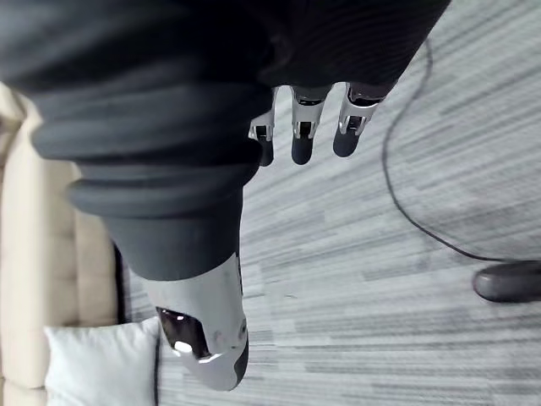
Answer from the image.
Distance from camera to point (428,42): does it exceed 300 millimeters?
Yes.
Point (472,331) is how far from the camera (millimetres)? Roughly is fine. Reply in plain English.
Roughly 474 millimeters.
Based on this photo, what's the distance between point (148,167) and point (158,370) (millimetres)? Roughly is fine. Reply in plain English.
I get 1277 millimeters.
